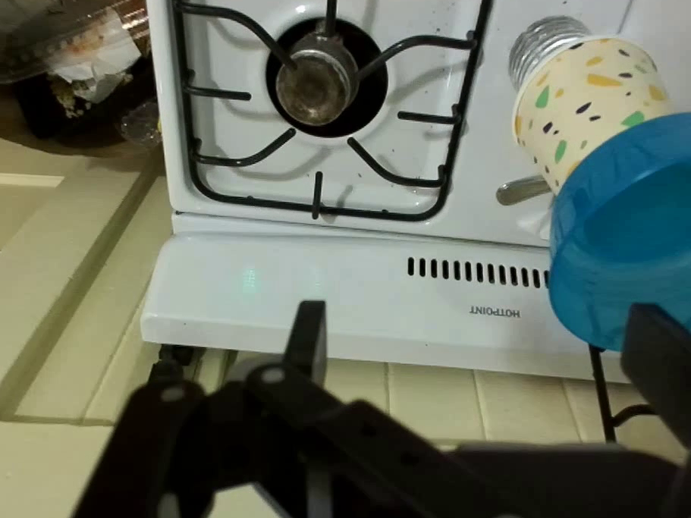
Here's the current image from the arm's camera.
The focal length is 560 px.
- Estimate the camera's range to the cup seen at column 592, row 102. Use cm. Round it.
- Roughly 29cm.
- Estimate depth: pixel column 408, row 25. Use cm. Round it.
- The depth is 44cm.
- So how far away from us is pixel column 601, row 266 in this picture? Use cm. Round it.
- 27cm or so.
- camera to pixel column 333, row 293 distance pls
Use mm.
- Estimated at 492mm.
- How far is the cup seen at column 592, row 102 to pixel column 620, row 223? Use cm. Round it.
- That's roughly 7cm.
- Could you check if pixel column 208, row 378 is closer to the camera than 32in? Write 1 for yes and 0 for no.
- 1
